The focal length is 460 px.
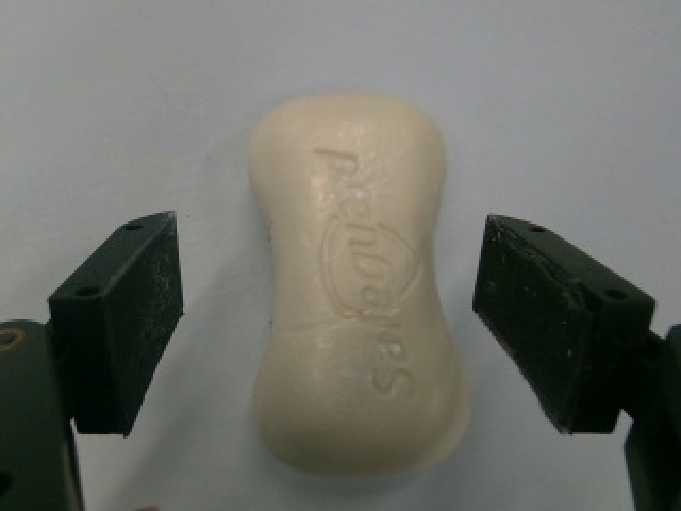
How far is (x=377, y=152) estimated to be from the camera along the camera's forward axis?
0.372 ft

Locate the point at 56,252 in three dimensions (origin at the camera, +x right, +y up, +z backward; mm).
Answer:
(-83, 1, -128)

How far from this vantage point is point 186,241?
13.4 cm

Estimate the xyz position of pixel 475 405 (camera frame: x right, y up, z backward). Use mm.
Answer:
(39, -43, -137)

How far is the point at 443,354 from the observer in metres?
0.109

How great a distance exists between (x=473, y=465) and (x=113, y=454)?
0.329 ft

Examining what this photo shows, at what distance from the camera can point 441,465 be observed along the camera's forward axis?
13.2 cm

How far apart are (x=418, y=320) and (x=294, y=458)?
4.3cm

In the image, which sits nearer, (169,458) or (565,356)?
(565,356)

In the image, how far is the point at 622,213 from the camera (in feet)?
0.503

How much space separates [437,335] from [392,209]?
3.1 centimetres

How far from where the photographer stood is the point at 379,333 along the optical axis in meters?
0.105

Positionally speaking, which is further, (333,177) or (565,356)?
(333,177)

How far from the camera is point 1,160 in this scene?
131 mm

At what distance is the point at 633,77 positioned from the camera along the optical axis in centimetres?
16.2

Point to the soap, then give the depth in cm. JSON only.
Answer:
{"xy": [358, 279], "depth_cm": 10.7}

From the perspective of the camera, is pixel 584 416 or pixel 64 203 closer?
pixel 584 416

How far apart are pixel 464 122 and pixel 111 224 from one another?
114 mm
